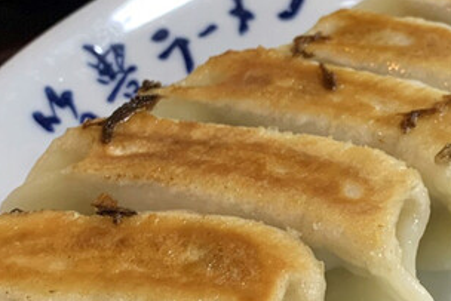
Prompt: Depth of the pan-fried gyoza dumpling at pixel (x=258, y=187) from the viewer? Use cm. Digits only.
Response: 28.4

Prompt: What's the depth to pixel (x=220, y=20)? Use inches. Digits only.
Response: 14.1

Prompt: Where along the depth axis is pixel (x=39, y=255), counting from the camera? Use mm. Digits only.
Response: 275

